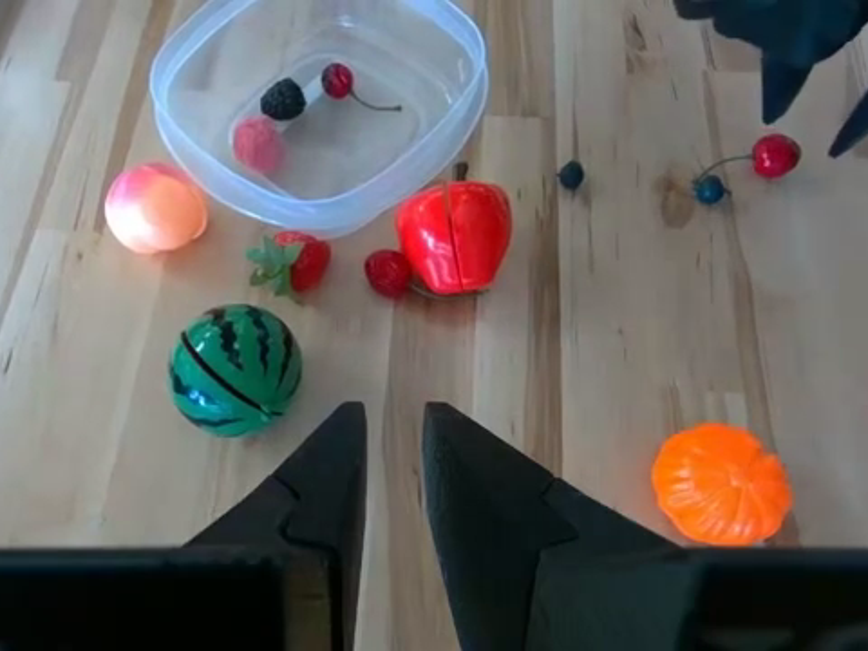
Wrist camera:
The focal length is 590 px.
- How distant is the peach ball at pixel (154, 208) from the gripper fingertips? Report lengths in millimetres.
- about 246 mm
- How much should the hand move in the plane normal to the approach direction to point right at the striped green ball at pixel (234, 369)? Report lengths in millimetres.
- left by 61 mm, then down by 46 mm
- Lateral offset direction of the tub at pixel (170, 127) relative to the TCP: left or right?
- left
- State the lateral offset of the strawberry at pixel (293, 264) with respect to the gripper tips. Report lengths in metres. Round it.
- left by 0.04 m
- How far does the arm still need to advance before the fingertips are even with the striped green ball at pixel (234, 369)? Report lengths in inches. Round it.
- about 5 in
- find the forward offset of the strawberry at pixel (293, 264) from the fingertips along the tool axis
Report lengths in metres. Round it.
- about 0.20 m
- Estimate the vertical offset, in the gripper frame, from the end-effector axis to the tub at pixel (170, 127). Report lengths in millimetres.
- up by 51 mm
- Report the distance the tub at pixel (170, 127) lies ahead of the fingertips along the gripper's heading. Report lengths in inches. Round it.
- about 12 in
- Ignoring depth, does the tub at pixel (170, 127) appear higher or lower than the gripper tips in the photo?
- higher
